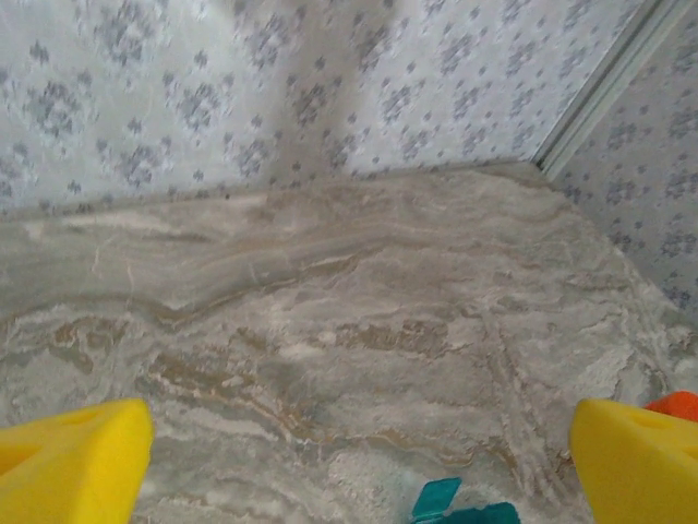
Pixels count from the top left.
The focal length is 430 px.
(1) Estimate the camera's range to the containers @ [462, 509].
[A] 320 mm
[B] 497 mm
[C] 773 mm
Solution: [A]
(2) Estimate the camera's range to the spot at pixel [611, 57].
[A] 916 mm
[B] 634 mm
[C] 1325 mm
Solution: [B]
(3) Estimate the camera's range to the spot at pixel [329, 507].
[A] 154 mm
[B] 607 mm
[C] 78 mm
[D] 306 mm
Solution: [D]
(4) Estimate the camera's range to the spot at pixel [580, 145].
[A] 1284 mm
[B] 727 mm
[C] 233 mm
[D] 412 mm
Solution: [B]
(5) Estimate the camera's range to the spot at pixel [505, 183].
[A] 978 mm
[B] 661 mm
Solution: [B]
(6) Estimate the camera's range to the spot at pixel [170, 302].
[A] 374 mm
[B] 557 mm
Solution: [A]
